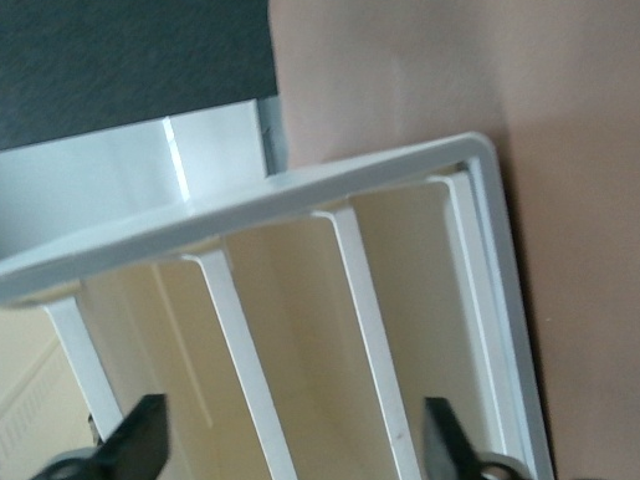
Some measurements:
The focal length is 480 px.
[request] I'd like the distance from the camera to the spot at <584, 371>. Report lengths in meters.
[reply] 0.243
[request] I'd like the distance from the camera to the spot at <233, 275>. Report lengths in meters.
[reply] 0.228
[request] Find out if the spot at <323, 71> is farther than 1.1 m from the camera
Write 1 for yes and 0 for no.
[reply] 0
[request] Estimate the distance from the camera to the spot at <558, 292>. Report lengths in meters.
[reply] 0.247
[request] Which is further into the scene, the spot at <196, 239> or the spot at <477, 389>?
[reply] spot at <477, 389>
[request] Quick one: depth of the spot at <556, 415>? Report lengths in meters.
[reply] 0.275
